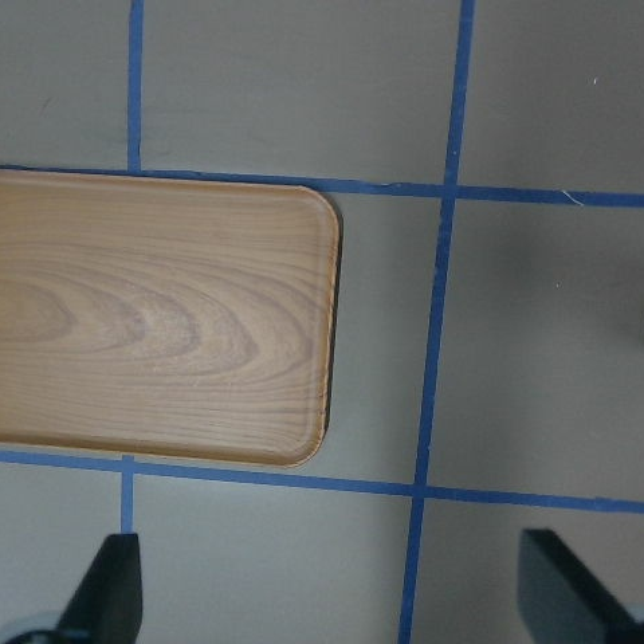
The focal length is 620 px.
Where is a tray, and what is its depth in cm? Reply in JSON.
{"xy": [146, 315], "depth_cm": 50.4}
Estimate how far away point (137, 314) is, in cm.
50.4
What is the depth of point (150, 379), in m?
0.512
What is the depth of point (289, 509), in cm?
52.2
